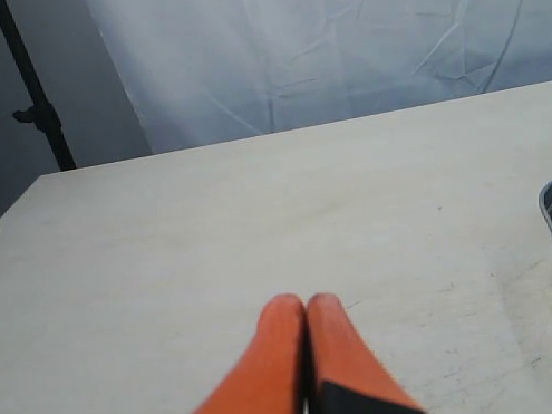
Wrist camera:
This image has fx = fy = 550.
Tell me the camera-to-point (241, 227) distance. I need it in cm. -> 53.7 centimetres
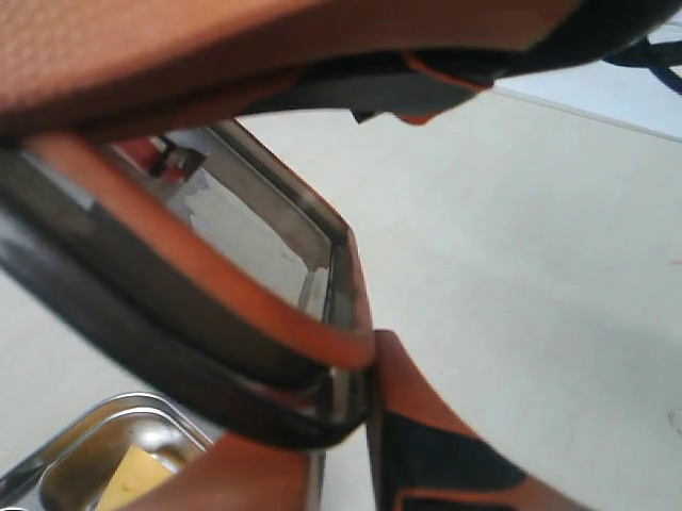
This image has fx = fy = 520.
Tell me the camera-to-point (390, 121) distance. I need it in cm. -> 76.1 centimetres
